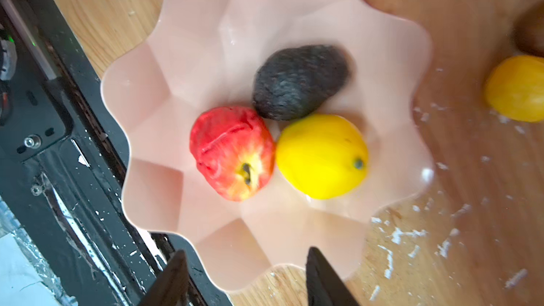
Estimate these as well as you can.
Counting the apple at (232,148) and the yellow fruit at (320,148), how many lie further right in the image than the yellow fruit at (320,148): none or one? none
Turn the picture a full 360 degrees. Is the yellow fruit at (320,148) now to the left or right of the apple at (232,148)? right
